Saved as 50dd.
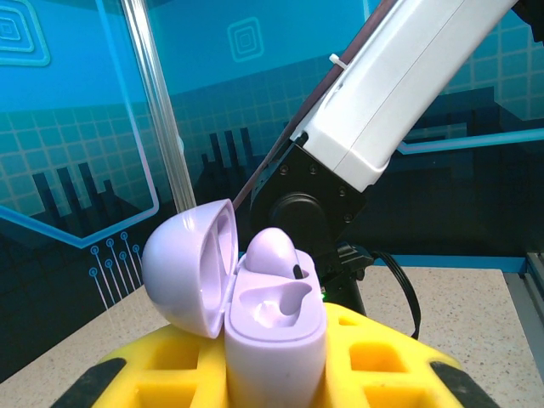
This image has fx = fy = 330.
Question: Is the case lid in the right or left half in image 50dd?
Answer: left

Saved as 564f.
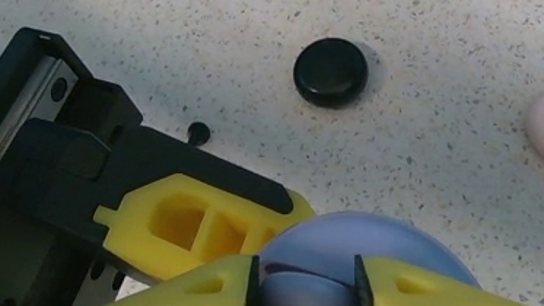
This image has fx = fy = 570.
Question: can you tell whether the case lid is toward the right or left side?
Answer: right

